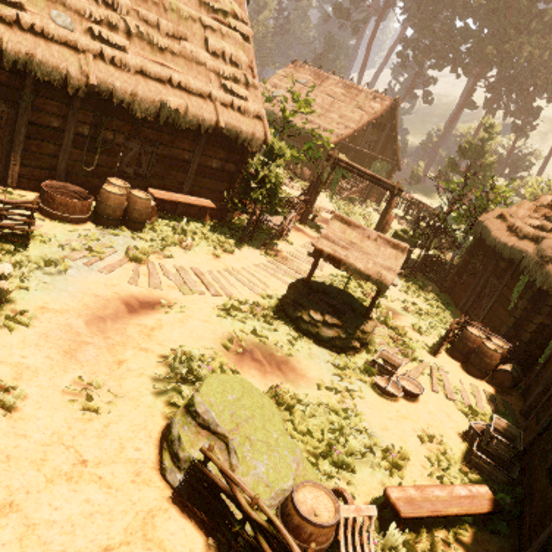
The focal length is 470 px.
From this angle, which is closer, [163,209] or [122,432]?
[122,432]

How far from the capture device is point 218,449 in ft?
21.0

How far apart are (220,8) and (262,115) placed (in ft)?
12.5

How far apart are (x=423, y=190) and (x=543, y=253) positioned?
149 feet

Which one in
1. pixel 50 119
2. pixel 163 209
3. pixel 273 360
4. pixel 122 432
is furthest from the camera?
pixel 163 209

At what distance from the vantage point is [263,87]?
4159cm

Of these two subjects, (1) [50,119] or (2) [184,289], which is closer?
(2) [184,289]

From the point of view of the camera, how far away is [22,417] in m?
6.48

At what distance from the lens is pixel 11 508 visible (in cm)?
541

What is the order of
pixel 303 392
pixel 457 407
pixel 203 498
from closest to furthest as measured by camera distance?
pixel 203 498, pixel 303 392, pixel 457 407

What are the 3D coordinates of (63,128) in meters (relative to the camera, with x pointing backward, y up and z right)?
(-13.12, 3.94, -5.68)

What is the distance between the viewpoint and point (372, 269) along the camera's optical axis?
430 inches

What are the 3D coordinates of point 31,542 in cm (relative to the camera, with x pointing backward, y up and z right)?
(-519, -296, -270)

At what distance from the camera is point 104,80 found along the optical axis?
12747 mm

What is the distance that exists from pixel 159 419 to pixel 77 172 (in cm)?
928

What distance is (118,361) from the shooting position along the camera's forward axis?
27.2 ft

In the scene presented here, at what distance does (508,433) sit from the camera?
9824 millimetres

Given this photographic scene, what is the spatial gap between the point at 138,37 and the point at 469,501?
46.6ft

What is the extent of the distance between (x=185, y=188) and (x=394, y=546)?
12.8 metres

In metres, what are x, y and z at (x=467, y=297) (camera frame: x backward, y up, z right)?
(-19.89, -0.96, 8.30)

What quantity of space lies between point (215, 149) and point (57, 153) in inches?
195

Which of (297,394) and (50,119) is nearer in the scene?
(297,394)

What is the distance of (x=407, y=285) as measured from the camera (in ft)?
64.5
